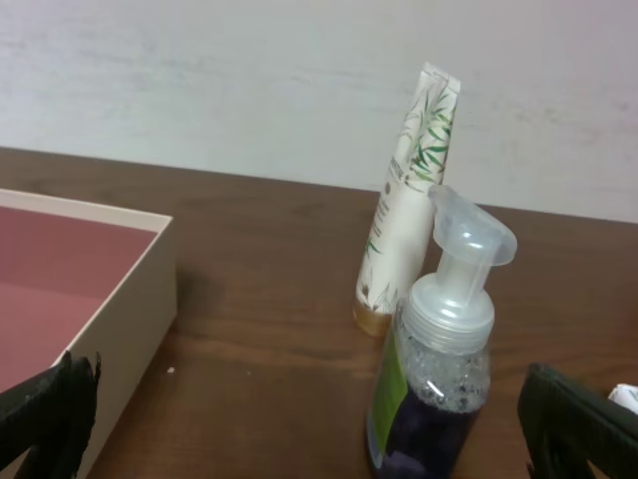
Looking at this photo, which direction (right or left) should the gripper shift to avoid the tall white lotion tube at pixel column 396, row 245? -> Left
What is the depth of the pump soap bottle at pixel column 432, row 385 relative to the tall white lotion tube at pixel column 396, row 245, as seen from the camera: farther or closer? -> Closer
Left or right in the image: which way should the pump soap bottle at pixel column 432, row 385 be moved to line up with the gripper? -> Left
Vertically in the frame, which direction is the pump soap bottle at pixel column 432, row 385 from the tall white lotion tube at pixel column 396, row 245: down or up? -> Down
